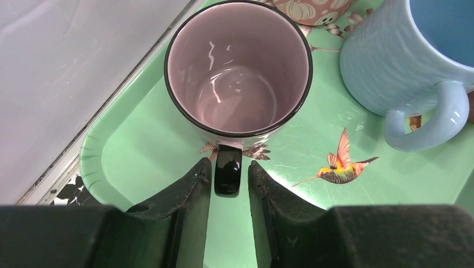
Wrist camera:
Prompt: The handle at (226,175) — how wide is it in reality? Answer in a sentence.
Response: I'd put it at 1.5 centimetres.

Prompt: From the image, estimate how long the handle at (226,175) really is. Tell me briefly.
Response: About 2.9 centimetres.

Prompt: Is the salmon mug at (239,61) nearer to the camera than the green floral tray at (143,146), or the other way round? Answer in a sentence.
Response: The salmon mug is nearer.

